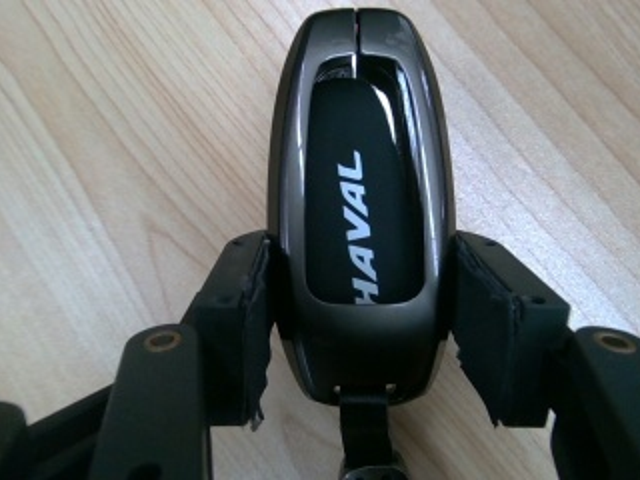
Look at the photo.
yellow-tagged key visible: N
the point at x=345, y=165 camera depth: 88 millimetres
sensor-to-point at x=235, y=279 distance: 79 millimetres
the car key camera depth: 88 millimetres
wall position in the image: no wall in this image
